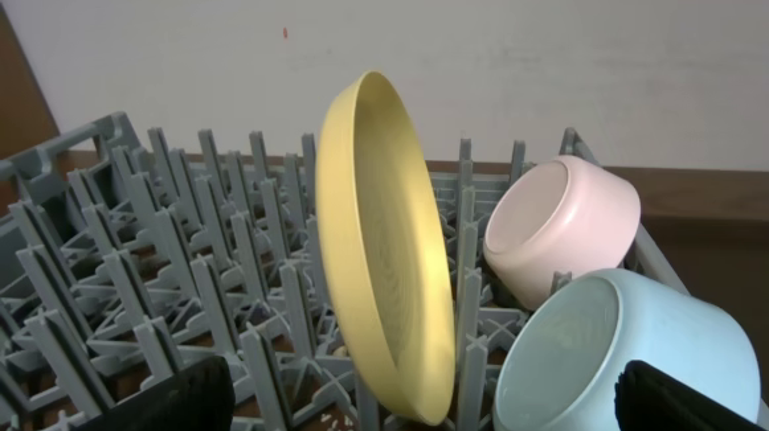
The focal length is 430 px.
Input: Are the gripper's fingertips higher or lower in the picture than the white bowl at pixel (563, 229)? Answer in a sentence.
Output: In the picture, the gripper's fingertips appear lower than the white bowl at pixel (563, 229).
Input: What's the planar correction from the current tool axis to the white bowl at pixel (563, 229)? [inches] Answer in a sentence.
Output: The gripper should go 3.4 inches to the right and 1.8 inches down.
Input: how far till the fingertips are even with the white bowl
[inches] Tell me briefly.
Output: Close to 6.7 inches.
